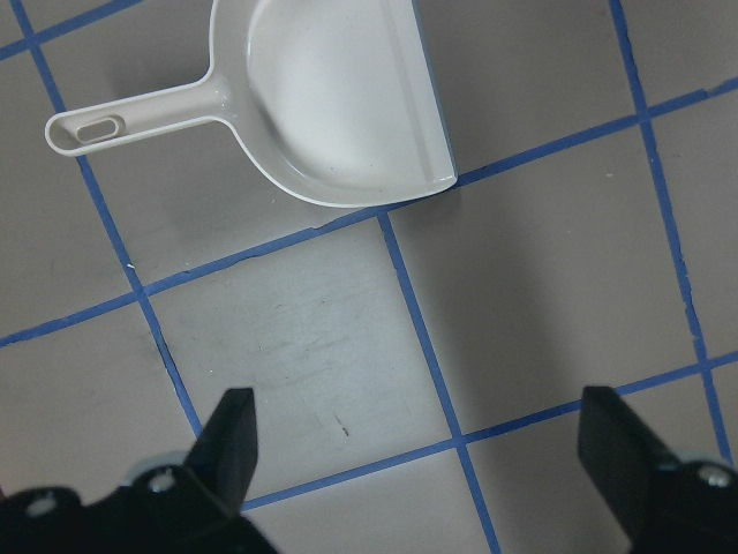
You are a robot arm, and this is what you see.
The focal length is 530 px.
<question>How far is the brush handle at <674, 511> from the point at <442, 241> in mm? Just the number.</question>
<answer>Not in frame</answer>
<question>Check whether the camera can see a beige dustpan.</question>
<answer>Yep</answer>
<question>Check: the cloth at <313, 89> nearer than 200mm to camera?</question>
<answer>No cloth in view</answer>
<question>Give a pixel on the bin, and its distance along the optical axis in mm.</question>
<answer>Not in this picture</answer>
